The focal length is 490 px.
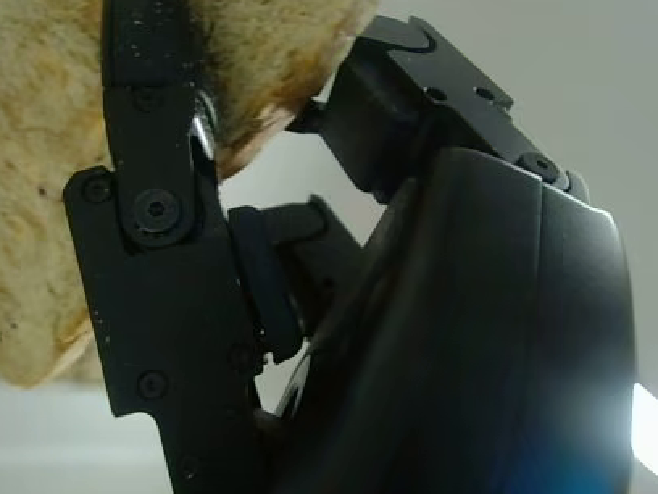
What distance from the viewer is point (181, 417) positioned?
0.070 metres

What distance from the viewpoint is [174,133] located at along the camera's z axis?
0.080 metres

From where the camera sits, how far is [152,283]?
7.4cm

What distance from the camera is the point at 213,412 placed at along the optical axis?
0.070m

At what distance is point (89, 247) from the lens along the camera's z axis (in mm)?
74

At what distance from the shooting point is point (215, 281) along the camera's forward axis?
75 mm

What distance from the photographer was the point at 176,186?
7.8cm

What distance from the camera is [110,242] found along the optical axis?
0.075 m

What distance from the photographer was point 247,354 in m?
0.073
